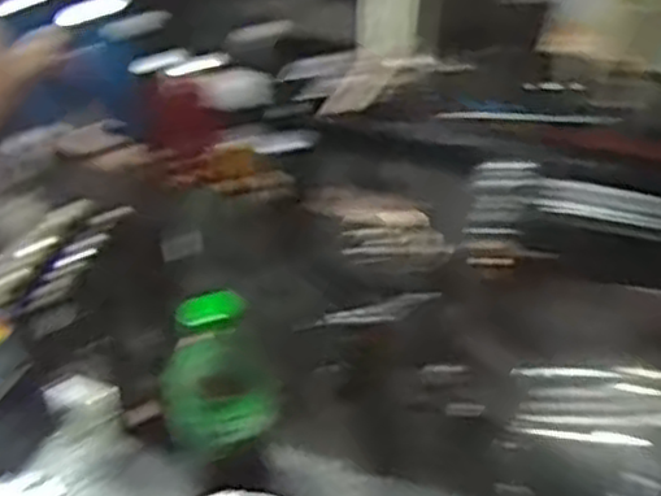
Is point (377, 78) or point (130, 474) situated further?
point (130, 474)

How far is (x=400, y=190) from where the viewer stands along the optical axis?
67.0cm

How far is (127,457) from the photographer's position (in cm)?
91.2

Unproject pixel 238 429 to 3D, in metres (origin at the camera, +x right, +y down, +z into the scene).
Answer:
(-0.072, 0.142, 0.716)

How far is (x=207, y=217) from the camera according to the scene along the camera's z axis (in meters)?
0.73

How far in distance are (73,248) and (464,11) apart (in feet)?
1.19

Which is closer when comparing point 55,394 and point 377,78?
point 377,78

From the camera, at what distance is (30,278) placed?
2.388 ft

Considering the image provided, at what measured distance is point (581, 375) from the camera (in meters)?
0.67

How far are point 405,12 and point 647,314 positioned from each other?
0.28m

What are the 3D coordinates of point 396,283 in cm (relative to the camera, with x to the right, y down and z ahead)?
(5.0, 2.7, 71.0)

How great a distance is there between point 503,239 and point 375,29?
0.17m

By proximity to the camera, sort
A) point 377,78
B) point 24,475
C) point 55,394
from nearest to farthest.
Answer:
point 377,78 < point 24,475 < point 55,394

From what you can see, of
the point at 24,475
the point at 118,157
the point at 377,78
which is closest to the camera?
the point at 377,78

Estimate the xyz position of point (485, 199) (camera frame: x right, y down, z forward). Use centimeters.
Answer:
(10.0, -3.1, 61.1)

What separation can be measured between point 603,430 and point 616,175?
16.9cm

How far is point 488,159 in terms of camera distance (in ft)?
2.06

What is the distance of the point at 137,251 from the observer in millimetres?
751

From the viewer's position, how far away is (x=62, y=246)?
74.2 centimetres

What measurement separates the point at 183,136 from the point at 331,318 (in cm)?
18.3

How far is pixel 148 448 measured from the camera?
0.92 meters

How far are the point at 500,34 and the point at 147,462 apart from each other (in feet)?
1.82

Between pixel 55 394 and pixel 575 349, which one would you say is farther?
pixel 55 394
